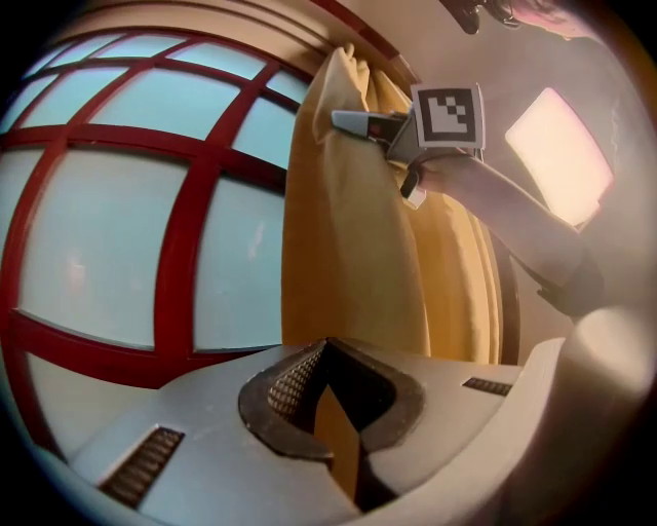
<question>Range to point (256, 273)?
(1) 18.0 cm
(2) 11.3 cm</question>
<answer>(1) 18.0 cm</answer>
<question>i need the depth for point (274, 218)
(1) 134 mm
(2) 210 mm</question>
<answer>(2) 210 mm</answer>
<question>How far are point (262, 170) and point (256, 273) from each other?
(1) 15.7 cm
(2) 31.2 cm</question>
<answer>(1) 15.7 cm</answer>
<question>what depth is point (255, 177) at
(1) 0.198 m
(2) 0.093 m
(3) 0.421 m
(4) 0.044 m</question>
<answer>(1) 0.198 m</answer>
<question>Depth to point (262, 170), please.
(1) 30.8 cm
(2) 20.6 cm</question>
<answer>(2) 20.6 cm</answer>
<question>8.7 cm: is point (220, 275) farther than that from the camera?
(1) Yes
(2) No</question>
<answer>(1) Yes</answer>
